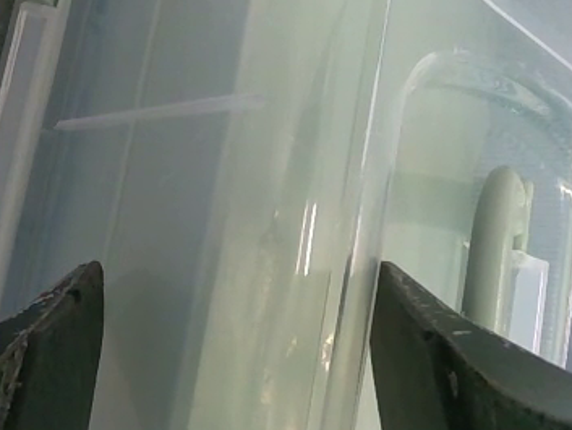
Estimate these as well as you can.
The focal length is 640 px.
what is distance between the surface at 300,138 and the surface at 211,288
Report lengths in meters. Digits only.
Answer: 0.041
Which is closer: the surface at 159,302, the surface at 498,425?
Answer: surface at 498,425
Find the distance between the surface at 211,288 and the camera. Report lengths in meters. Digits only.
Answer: 0.138
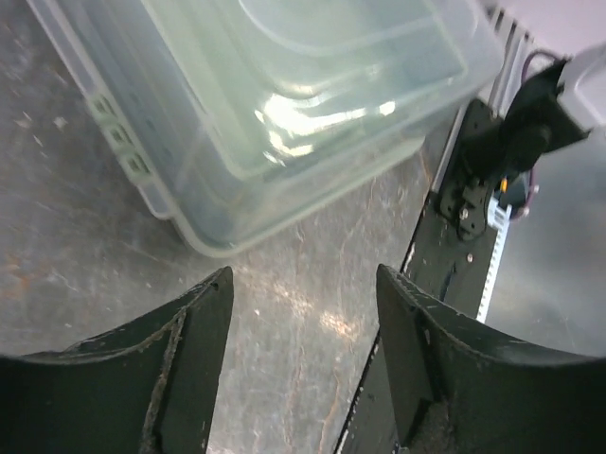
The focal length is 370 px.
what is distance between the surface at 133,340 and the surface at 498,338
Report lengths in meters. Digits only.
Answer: 0.079
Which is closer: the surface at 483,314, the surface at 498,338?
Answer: surface at 498,338
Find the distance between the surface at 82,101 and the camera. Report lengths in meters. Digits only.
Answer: 0.319
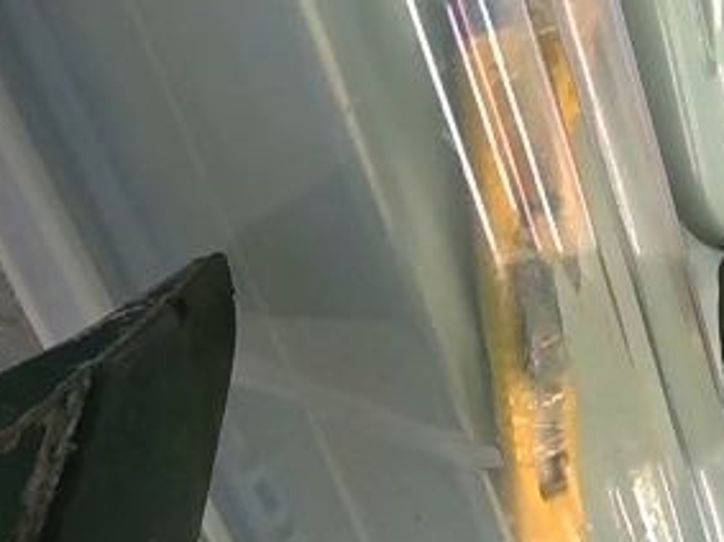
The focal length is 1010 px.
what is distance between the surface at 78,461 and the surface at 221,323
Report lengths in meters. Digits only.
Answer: 0.048
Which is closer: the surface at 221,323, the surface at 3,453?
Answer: surface at 3,453
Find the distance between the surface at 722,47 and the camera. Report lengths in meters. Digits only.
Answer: 0.133
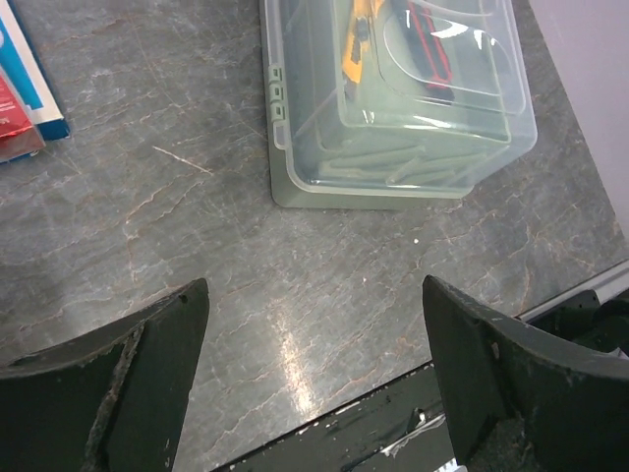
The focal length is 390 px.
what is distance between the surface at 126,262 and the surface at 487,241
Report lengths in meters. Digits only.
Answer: 0.483
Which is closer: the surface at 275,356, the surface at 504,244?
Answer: surface at 275,356
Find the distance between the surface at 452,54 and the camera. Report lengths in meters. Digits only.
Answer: 0.317
